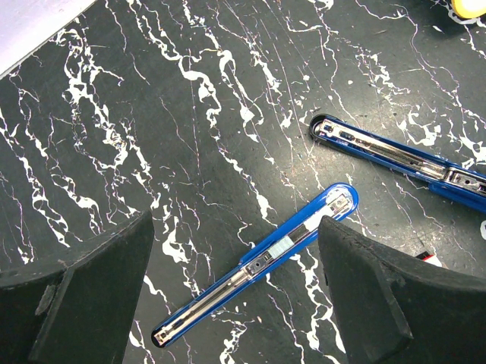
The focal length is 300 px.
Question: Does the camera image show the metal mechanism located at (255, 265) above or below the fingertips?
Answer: Below

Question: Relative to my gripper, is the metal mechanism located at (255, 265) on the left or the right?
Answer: Right

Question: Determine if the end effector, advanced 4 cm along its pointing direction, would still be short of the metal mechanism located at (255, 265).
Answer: Yes

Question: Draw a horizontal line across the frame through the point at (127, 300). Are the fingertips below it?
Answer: No

